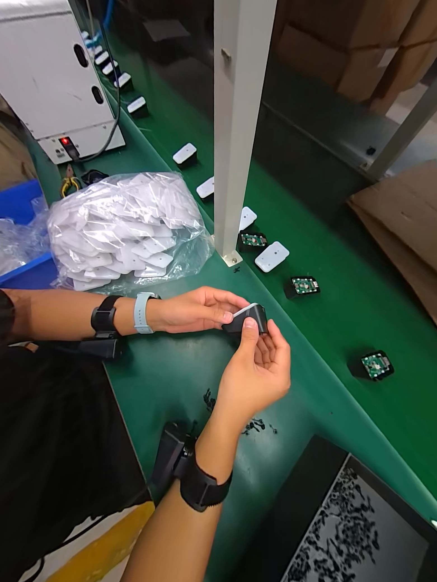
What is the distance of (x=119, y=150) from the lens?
2.011 ft

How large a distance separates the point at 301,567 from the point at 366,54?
1.82 meters

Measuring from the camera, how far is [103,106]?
1.681 feet

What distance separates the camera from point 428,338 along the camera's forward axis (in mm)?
397

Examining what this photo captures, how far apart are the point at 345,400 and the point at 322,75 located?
1.70 m

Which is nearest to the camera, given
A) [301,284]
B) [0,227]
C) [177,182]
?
[301,284]

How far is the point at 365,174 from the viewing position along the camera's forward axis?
57.5 cm

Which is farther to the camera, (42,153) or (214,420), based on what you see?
(42,153)

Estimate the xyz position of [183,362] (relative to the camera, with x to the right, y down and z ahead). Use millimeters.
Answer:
(-65, 135, 359)

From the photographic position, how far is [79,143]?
0.55 meters

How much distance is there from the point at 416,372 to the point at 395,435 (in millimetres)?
136

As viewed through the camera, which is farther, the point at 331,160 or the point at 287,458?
the point at 331,160

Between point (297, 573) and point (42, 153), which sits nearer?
point (297, 573)

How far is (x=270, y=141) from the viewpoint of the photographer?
657 millimetres

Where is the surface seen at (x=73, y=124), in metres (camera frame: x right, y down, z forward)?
(-0.398, -0.458, 0.523)

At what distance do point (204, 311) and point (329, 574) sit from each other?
37.4cm

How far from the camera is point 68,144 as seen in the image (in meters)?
0.54

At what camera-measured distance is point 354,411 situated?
31.1 centimetres

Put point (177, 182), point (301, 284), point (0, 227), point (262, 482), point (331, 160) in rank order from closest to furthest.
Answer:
point (262, 482) < point (301, 284) < point (177, 182) < point (331, 160) < point (0, 227)

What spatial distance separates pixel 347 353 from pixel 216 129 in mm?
647

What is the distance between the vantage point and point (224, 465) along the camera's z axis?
22.1 cm

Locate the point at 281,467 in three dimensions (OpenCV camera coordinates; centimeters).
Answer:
(9.4, 26.6, 28.6)

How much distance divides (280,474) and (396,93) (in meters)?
2.15
